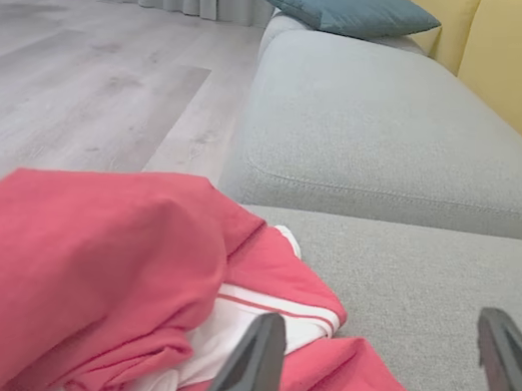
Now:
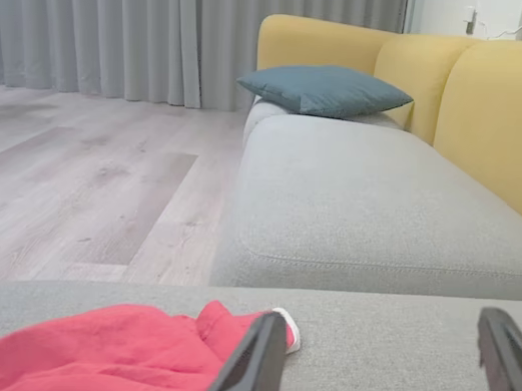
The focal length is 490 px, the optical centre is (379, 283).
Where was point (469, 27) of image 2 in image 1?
out of view
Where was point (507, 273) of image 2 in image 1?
[521, 212]
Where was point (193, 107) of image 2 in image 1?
[209, 18]
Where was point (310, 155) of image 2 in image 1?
[326, 74]
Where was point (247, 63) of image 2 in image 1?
out of view
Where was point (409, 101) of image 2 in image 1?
[436, 25]
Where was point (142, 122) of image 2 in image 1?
[155, 31]
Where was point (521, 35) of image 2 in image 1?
out of view
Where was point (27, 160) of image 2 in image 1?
[35, 64]
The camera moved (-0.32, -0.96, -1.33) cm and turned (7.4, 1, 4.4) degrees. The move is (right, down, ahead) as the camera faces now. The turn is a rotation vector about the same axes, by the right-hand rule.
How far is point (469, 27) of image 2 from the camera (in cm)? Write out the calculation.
Match in image 1: out of view, so can't triangulate
Estimated depth ≈ 224.1 cm
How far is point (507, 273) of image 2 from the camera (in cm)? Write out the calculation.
Match in image 1: (521, 212)
Lens distortion: small
Without the rotation = (521, 212) rotated by (-7.4, -1, -4.4) degrees = (507, 266)
Disparity in y = 266 − 273 = -7 px, too small to triangulate
Estimated depth ≈ 71.3 cm
